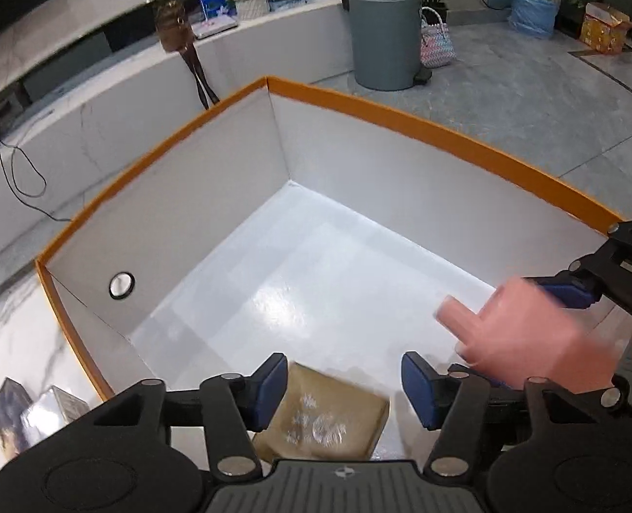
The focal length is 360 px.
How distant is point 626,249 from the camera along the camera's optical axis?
0.109 metres

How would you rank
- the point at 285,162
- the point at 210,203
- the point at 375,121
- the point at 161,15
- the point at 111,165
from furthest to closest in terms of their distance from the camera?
the point at 111,165 > the point at 161,15 > the point at 285,162 > the point at 210,203 > the point at 375,121

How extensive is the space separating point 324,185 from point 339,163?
0.037 m

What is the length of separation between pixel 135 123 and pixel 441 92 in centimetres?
106.1

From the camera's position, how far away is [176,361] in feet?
0.809

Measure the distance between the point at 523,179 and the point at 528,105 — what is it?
121.5 cm

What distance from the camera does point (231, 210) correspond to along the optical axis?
0.301m

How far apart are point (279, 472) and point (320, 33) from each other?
136.4 centimetres

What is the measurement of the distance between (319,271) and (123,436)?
220 mm

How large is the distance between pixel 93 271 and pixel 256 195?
15.5 cm

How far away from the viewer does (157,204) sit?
240mm

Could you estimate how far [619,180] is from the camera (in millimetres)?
816

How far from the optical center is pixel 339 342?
9.48 inches

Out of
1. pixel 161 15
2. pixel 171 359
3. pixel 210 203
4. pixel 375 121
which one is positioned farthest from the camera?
pixel 161 15

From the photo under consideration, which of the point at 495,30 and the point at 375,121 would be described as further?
the point at 495,30

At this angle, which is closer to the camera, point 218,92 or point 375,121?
point 375,121

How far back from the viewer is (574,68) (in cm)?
126.1

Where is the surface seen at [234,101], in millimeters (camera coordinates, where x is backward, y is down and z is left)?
(-248, -114, 61)

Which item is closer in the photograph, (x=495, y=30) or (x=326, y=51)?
(x=326, y=51)

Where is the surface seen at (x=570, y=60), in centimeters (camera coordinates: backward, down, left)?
(-132.2, -104.2, -127.0)

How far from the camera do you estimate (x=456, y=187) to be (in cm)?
21.4

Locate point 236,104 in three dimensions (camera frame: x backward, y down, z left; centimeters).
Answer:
(-25.0, -11.3, 6.1)

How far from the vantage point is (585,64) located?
1.292 metres
